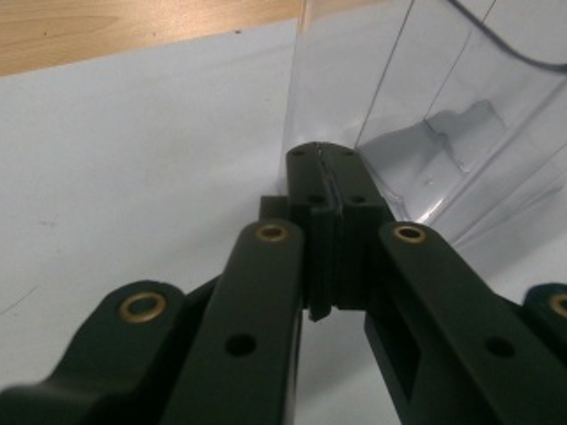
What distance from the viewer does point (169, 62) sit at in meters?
0.191

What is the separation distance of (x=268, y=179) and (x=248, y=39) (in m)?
0.092

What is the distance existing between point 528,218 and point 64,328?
18.4cm

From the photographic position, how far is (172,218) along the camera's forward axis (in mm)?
148

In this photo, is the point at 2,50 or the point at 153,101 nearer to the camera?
the point at 153,101

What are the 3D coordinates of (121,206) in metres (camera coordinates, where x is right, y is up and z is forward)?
(-0.062, 0.002, 0.148)

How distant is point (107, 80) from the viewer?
18.1cm

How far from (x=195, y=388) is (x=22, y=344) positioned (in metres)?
0.102

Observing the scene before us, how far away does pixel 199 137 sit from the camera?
0.169 m

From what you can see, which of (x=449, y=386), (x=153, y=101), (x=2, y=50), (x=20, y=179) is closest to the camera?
(x=449, y=386)

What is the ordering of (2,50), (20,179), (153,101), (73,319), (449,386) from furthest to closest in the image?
(2,50) → (153,101) → (20,179) → (73,319) → (449,386)

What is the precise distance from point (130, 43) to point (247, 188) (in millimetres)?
139

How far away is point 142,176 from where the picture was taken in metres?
0.156

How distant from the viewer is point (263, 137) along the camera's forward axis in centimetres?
17.3

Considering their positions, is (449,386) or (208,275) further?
(208,275)

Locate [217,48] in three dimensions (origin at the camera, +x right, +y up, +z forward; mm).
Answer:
(-34, 85, 200)

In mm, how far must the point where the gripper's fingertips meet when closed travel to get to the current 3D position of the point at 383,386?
68

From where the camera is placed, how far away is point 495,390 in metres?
0.047

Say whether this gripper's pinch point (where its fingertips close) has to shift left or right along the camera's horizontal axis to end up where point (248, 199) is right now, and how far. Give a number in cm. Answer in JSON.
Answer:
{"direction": "left", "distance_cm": 2.1}

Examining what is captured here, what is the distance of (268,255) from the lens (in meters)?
0.074

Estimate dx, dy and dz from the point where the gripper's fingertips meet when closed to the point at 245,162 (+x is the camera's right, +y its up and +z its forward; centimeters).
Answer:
(-2.3, 1.7, 5.7)

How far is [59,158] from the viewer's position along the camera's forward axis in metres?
0.157

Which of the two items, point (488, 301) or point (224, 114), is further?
point (224, 114)

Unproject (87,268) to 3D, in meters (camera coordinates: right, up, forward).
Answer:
(-0.068, -0.019, 0.135)

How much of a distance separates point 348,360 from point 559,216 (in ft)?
0.384

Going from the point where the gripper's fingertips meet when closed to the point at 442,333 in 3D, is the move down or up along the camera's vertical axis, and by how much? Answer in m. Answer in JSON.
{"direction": "down", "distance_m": 0.022}

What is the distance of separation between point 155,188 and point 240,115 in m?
0.053
